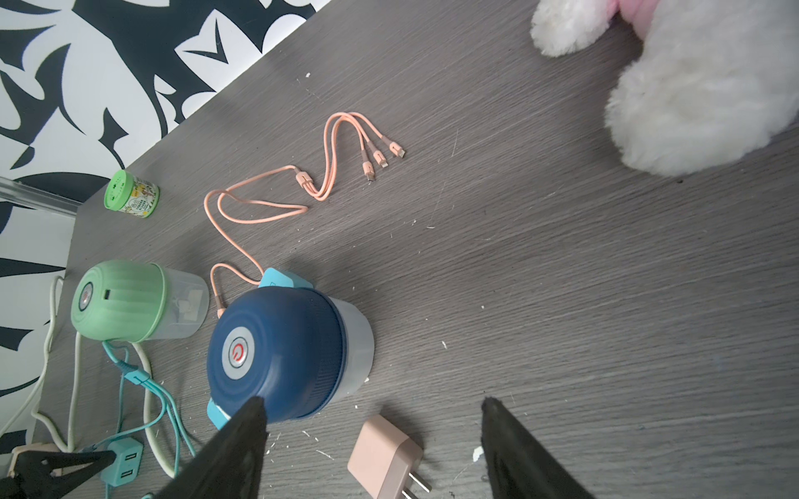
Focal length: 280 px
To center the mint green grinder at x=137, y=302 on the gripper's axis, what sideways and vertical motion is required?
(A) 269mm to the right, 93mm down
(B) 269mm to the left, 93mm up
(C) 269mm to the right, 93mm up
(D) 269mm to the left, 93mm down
(D)

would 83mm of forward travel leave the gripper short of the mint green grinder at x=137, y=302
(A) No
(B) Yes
(B)

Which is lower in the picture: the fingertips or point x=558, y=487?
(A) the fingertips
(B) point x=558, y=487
(B)

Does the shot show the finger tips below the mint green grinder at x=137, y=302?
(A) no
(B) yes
(B)

